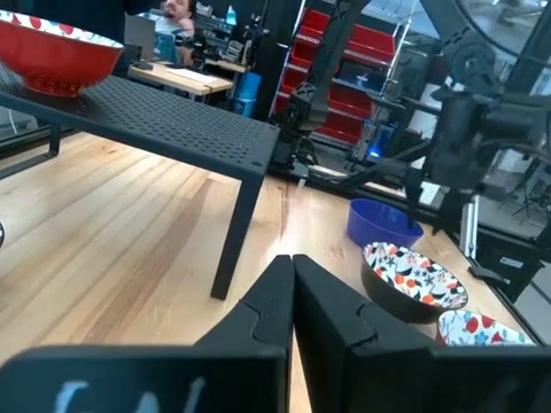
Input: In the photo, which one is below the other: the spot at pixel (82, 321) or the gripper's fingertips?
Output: The spot at pixel (82, 321)
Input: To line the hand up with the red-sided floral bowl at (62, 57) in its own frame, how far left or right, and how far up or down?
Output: Left 6.9 inches / up 2.8 inches
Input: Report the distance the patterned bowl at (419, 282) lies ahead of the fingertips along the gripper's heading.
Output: 11.3 inches
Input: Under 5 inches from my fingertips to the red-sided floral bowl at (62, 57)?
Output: No
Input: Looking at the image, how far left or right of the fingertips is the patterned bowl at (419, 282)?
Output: Right 7.0 inches
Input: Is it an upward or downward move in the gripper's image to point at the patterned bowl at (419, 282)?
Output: Down
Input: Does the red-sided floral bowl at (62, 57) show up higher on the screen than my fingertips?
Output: Yes
